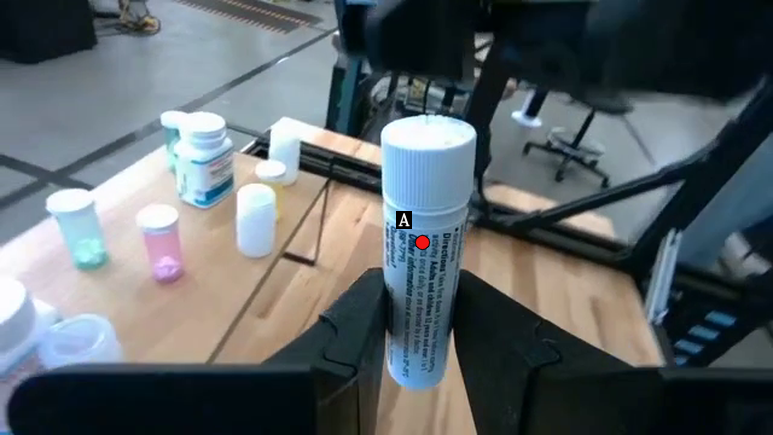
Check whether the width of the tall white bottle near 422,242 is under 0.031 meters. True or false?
true

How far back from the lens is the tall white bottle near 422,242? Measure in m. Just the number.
0.085

